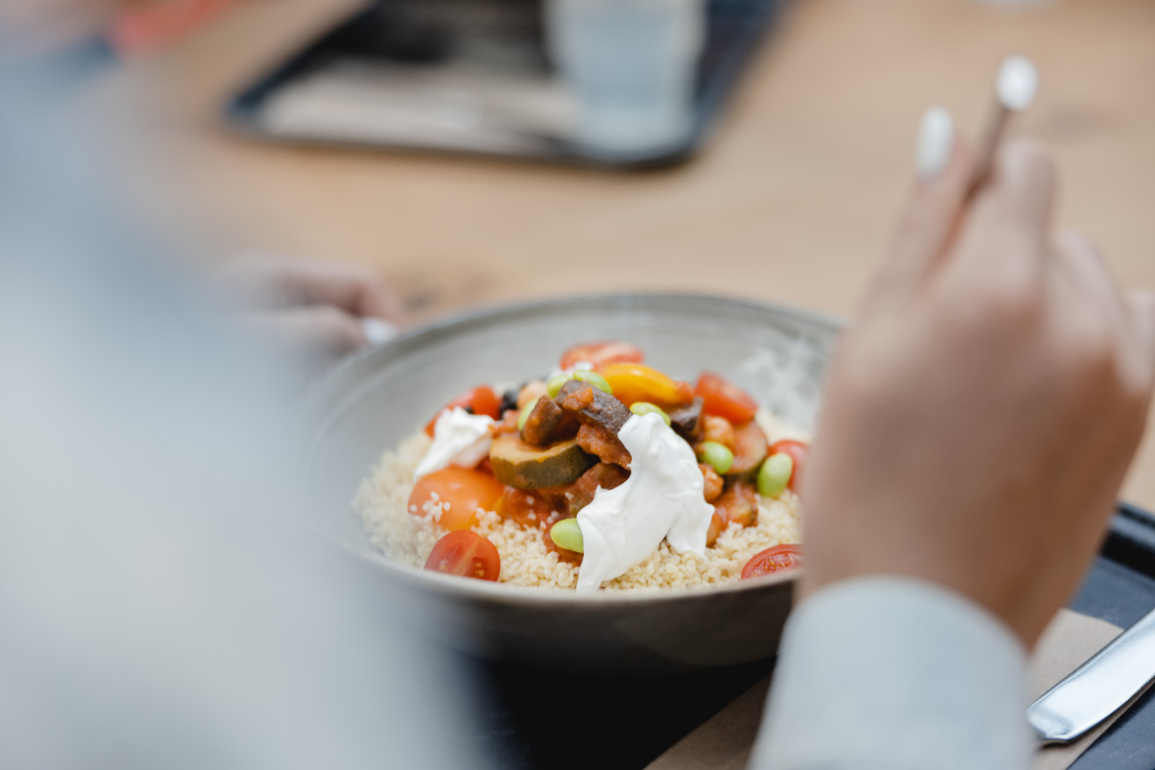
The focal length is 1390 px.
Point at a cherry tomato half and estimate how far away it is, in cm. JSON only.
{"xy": [455, 495], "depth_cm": 51.6}
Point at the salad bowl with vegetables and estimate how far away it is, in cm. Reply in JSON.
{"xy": [578, 479], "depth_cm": 50.5}
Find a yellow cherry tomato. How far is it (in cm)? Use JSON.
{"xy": [644, 385], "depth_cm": 52.2}
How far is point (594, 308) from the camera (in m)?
0.626
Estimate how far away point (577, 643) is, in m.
0.444
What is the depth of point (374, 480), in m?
0.555
